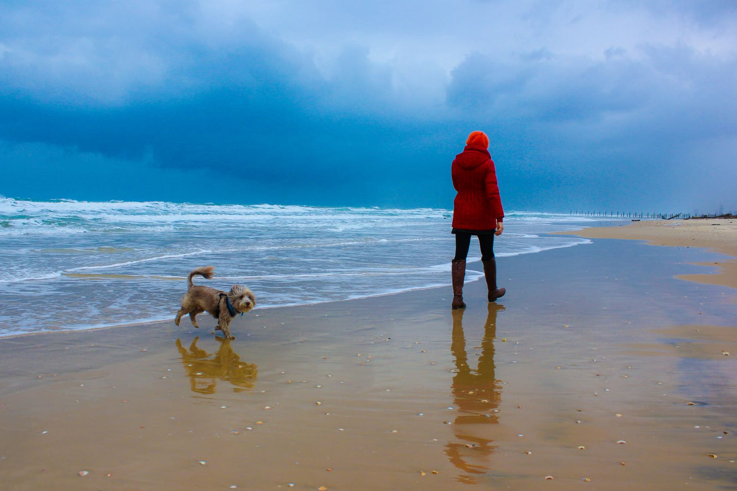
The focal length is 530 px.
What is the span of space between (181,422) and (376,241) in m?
15.7

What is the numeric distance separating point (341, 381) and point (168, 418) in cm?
119

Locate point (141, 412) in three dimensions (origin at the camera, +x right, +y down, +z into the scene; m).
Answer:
(-1.38, 1.02, 3.16)

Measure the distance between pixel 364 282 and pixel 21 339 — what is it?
201 inches

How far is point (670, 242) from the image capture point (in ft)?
62.3

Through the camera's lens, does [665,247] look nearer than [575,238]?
Yes

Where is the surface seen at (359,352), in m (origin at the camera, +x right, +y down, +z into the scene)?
(-0.08, 0.92, 4.51)

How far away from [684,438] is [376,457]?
1604 mm

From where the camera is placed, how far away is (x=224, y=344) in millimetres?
5002

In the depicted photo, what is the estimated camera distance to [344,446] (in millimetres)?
2673

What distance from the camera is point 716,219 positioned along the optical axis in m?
48.2

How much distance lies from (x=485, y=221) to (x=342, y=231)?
19719 mm

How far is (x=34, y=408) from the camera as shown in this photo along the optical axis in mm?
3205

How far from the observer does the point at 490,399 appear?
11.0 feet

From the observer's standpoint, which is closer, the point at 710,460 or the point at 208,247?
the point at 710,460

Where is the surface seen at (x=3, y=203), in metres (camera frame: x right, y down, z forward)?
(-24.70, -2.85, 35.15)

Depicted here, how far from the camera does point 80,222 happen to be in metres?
27.9

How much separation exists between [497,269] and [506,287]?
8.88ft

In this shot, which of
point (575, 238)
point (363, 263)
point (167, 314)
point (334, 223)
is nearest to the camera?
point (167, 314)

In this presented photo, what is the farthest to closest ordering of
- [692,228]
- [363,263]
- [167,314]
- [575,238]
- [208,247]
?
[692,228]
[575,238]
[208,247]
[363,263]
[167,314]

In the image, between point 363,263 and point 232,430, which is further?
point 363,263

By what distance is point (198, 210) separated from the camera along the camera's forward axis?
4862cm

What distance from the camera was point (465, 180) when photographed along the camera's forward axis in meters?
6.71
